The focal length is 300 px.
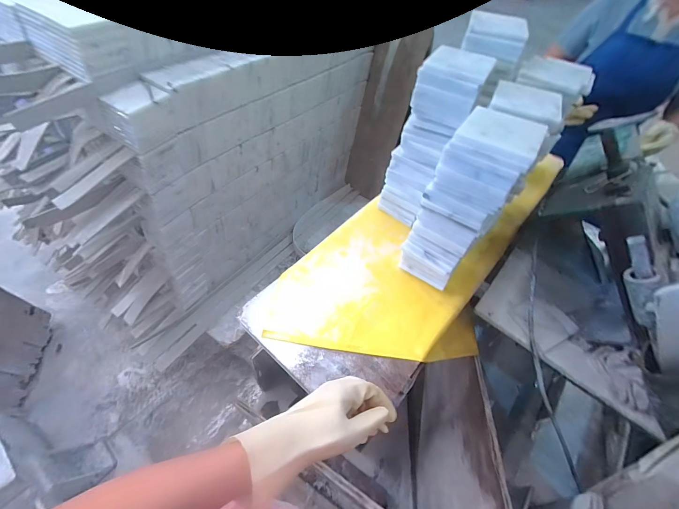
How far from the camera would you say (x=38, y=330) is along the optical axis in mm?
1218

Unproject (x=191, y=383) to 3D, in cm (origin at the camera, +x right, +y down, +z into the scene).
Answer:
(-58.4, 50.8, 120.4)

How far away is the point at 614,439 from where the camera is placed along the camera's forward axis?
1164 millimetres

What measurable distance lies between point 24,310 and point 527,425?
1.885 metres

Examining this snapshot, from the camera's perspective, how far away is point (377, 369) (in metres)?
0.515

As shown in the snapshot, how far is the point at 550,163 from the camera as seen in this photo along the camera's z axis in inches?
35.77

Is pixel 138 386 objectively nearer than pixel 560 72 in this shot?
No

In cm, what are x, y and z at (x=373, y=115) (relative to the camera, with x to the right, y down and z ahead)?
(14.6, -59.1, 129.5)

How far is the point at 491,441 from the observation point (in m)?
0.620

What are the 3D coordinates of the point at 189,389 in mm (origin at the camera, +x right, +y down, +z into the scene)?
(-587, 528, 1191)

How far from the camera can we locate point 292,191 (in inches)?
50.38

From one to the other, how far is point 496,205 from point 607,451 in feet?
4.525

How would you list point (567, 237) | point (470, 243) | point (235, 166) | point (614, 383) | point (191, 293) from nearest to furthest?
point (470, 243), point (614, 383), point (567, 237), point (235, 166), point (191, 293)

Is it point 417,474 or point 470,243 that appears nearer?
point 470,243

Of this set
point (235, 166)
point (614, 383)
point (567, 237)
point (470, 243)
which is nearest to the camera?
point (470, 243)

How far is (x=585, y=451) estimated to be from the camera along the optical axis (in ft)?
3.946

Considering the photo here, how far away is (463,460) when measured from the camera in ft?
2.344

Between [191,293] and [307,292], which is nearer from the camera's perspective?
[307,292]

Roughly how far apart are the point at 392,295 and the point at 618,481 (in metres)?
0.551

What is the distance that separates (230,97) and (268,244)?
0.631m

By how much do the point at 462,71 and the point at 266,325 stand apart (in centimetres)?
53.6

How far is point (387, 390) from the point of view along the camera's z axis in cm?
49.4

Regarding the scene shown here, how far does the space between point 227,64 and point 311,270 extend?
1.885 feet
